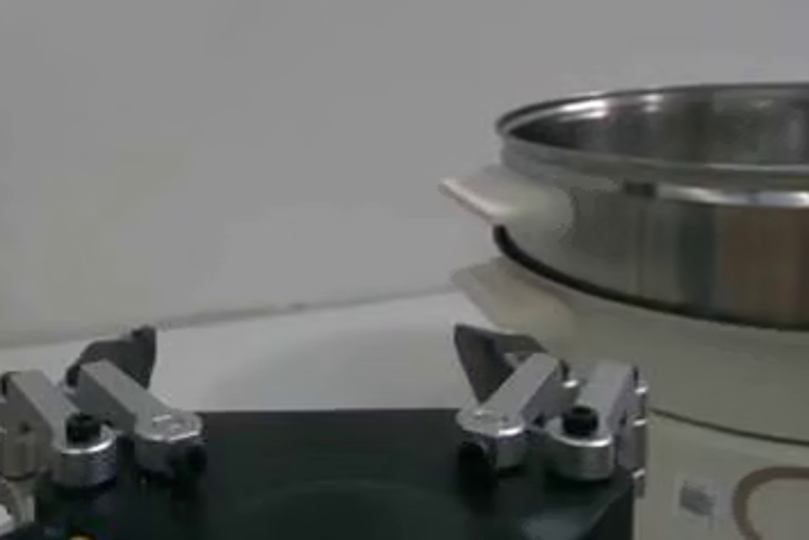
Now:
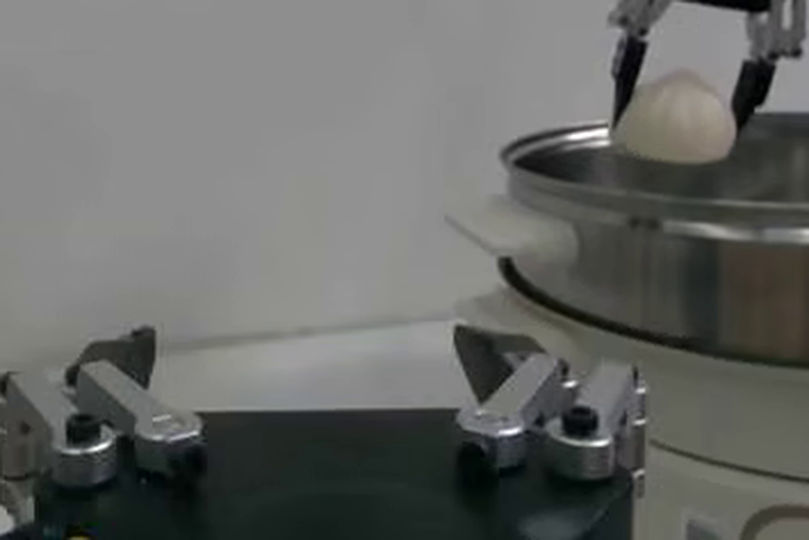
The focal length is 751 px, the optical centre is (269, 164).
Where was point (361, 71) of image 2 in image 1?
[354, 44]
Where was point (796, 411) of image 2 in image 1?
[789, 373]
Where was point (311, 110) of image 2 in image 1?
[304, 84]
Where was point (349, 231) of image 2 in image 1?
[343, 205]
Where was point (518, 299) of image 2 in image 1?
[512, 267]
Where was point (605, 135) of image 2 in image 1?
[600, 106]
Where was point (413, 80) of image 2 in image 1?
[406, 53]
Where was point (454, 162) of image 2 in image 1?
[448, 135]
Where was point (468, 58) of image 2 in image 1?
[461, 30]
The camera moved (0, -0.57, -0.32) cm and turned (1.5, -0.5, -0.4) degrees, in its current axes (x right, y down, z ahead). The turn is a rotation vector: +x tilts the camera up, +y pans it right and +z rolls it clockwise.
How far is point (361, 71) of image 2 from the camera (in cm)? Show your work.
Same point in image 1: (354, 44)
Lens distortion: small
Without the rotation = (354, 44) rotated by (-1.5, 0.5, 0.4) degrees = (361, 65)
Parallax in y = 65 - 71 = -6 px, too small to triangulate
Depth ≈ 73.2 cm
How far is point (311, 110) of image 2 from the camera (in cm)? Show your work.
Same point in image 1: (304, 84)
Lens distortion: small
Without the rotation = (304, 84) rotated by (-1.5, 0.5, 0.4) degrees = (311, 104)
Parallax in y = 104 - 110 = -6 px, too small to triangulate
Depth ≈ 73.4 cm
